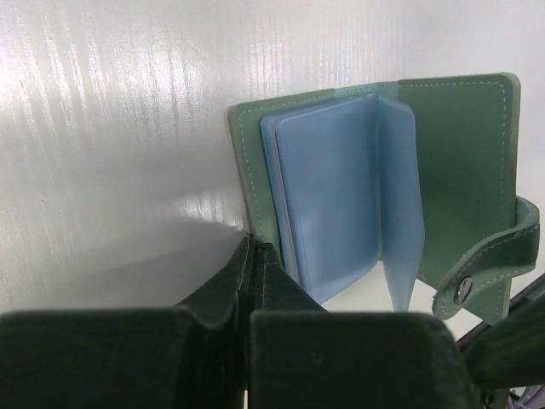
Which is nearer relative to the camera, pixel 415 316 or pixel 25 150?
pixel 415 316

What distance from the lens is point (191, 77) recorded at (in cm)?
12.3

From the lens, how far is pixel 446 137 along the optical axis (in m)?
0.142

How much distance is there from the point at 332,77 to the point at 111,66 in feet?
0.320

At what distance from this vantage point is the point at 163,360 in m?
0.033

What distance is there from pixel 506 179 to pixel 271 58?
0.105m

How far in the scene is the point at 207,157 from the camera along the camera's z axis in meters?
0.132

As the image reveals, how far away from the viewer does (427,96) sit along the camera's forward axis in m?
0.147

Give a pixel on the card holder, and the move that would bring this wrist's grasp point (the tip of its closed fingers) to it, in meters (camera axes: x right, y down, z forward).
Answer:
[460,170], offset (0.085, -0.035, -0.009)

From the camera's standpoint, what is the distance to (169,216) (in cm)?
12.8

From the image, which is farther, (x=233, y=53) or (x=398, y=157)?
(x=398, y=157)

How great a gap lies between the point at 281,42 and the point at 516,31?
22.2 centimetres

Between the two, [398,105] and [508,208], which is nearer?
[508,208]

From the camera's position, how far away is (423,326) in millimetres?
33

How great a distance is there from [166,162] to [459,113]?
119 millimetres

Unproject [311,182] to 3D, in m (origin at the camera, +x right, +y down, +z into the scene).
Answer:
(0.016, -0.011, 0.145)

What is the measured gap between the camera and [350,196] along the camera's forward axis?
160mm

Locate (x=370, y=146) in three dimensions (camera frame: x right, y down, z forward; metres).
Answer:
(0.046, -0.030, 0.161)
